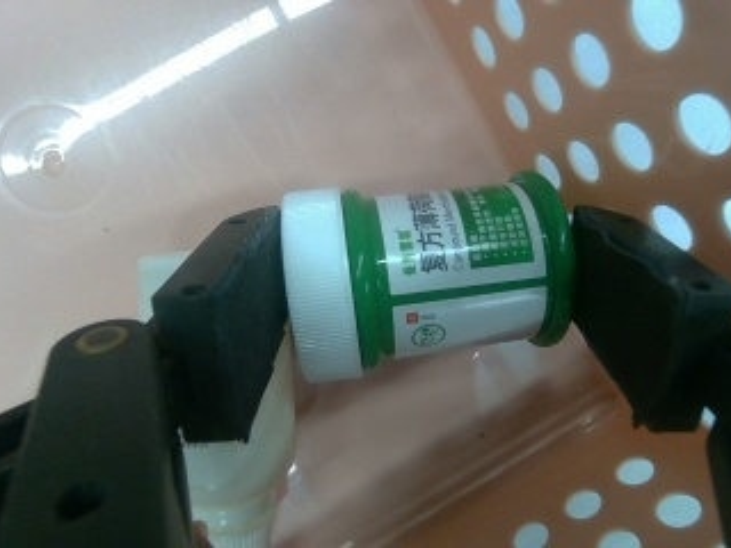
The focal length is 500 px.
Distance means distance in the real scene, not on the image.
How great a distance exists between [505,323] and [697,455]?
62 millimetres

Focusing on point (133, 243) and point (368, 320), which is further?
point (133, 243)

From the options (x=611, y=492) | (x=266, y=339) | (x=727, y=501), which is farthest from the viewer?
(x=611, y=492)

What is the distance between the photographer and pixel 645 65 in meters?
0.07

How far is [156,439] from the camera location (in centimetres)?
5.0

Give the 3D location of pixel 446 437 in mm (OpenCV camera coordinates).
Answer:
(22, 45, 134)

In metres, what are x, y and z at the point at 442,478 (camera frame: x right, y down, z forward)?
(0.021, 0.056, 0.135)

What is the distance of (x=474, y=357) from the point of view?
132 mm

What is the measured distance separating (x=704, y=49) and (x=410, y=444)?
111 mm

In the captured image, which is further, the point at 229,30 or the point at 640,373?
the point at 229,30

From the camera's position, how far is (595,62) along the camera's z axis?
7.4 centimetres

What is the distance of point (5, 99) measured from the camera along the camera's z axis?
0.402ft

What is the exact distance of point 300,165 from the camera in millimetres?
126

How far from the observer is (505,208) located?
0.09 m

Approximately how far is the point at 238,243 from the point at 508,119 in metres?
0.07

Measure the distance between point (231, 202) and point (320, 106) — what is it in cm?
3.3

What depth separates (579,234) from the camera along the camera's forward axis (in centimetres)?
8.4

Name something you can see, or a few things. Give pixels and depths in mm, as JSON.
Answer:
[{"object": "pink perforated plastic basket", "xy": [649, 69], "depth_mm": 65}, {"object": "white plastic bottle", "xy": [243, 455], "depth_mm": 95}, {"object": "green-and-white printed label", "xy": [432, 284], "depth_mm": 84}]
